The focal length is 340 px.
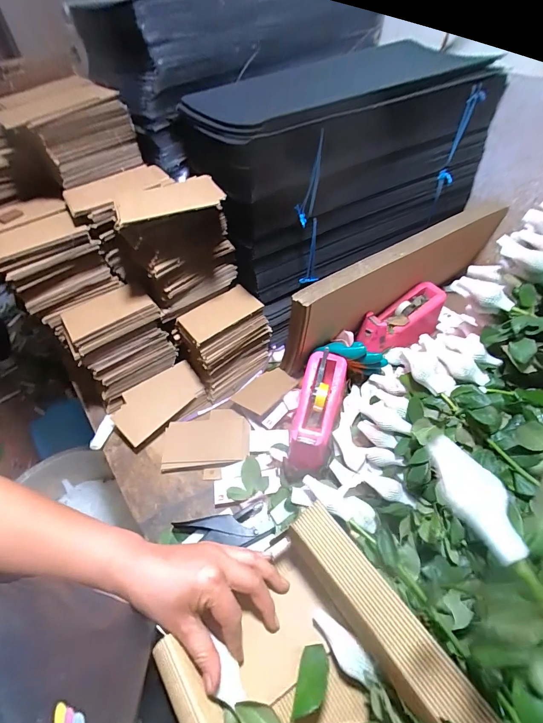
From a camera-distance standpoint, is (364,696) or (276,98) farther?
(276,98)

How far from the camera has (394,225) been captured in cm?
67.6

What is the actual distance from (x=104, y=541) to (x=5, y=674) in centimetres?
18.1

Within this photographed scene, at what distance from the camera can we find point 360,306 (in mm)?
638

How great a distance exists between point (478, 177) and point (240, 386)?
0.658 metres

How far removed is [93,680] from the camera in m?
0.218

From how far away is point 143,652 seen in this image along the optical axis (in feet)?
0.967

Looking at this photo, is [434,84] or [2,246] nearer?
[434,84]

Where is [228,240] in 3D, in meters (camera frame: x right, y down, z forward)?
(-0.076, -0.211, 0.596)

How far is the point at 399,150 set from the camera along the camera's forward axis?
1.804ft

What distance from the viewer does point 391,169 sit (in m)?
0.566

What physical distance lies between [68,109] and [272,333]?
19.06 inches

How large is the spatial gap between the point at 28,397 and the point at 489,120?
2.180 metres

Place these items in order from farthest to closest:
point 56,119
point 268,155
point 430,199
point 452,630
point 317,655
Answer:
1. point 430,199
2. point 56,119
3. point 268,155
4. point 452,630
5. point 317,655

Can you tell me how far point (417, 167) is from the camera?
601 millimetres

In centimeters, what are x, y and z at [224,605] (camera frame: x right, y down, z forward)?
(-4.5, 23.2, 32.4)

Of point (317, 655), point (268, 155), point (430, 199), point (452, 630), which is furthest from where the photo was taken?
point (430, 199)

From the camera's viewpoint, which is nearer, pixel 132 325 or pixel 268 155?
pixel 268 155

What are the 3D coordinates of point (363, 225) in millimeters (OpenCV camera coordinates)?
(173, -255, 639)

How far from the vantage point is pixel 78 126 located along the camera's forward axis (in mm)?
528

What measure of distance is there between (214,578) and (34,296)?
517mm

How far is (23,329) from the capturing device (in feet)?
6.675

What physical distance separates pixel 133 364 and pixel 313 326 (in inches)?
13.63
